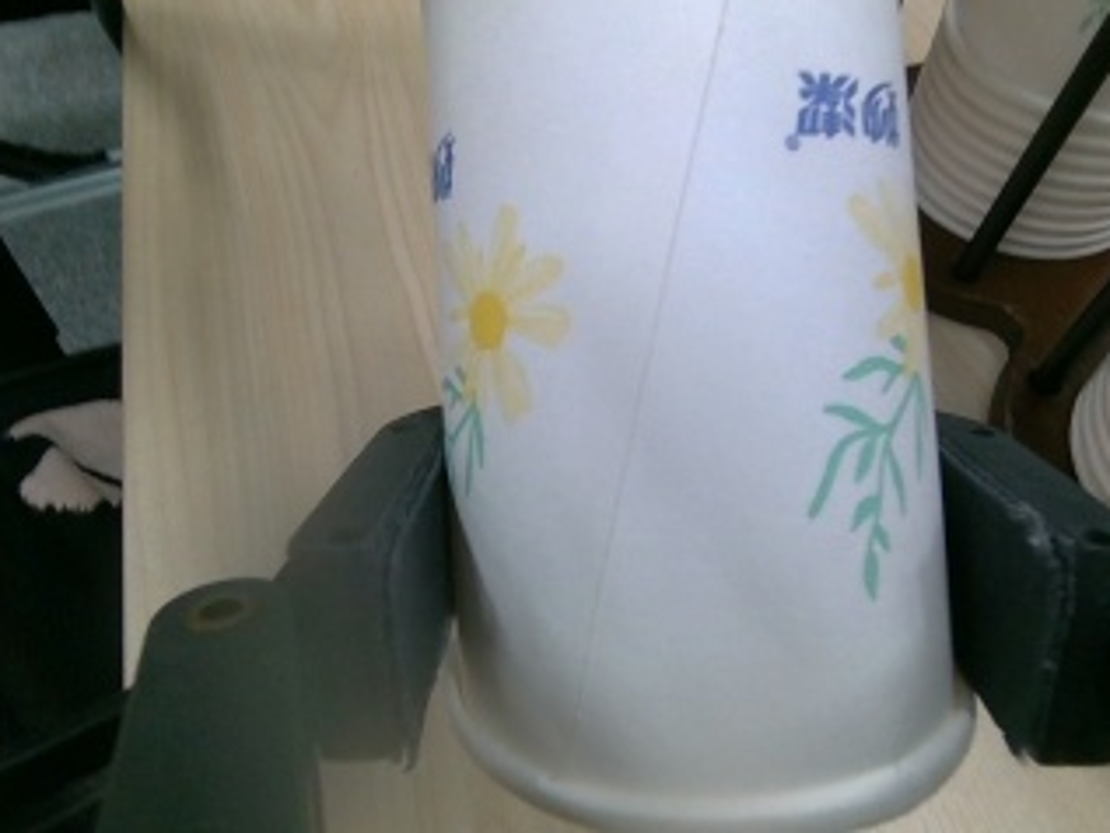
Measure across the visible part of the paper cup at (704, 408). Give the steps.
Actual size ≈ 4.3 cm
Edges: (445, 419), (927, 399)
Apparent size = √((927 − 445)² + (419 − 399)²) = 482 px
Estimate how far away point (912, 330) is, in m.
0.064
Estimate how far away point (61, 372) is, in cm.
35.9
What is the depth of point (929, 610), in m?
0.064
